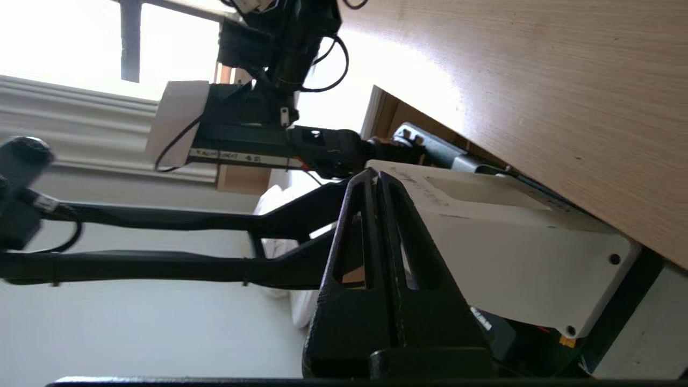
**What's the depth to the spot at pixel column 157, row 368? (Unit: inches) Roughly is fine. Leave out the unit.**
59

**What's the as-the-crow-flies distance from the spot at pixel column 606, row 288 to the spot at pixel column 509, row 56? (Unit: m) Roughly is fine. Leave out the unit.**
0.25

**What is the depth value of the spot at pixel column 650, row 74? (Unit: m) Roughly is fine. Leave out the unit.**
0.26

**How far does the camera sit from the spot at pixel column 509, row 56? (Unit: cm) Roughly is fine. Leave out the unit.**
37

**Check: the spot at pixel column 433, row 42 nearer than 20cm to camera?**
no

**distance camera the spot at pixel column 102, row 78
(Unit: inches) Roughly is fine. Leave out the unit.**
84

